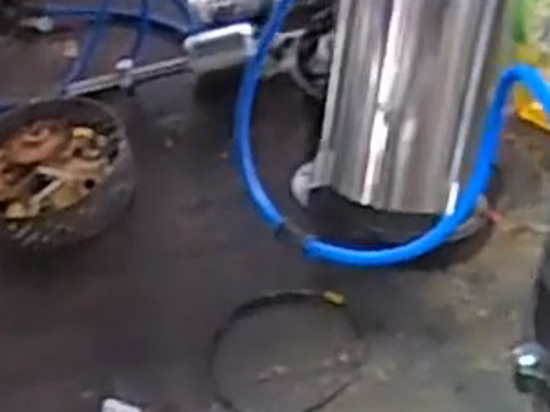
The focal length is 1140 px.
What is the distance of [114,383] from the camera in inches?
32.10

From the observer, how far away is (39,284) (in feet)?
2.925

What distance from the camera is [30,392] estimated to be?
82.4 centimetres

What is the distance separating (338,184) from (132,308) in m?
0.186

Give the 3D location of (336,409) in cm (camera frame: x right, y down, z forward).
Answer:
(4.1, 13.6, 76.5)

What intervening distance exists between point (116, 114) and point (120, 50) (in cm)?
7.0

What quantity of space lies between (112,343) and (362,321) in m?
0.183

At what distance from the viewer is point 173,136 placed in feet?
3.170

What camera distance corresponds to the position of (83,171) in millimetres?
924

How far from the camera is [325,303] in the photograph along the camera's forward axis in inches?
32.42

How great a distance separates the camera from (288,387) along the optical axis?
2.554ft

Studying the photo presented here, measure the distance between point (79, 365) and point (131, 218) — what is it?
13.8cm

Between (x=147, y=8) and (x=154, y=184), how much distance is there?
16.7cm

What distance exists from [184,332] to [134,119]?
22.7 cm

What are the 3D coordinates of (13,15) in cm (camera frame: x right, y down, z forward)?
(-24.7, -18.2, 109.9)

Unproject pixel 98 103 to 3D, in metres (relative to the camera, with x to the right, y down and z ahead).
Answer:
(-0.151, -0.088, 0.990)

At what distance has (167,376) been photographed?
2.657 feet

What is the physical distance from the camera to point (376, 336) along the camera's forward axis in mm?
796
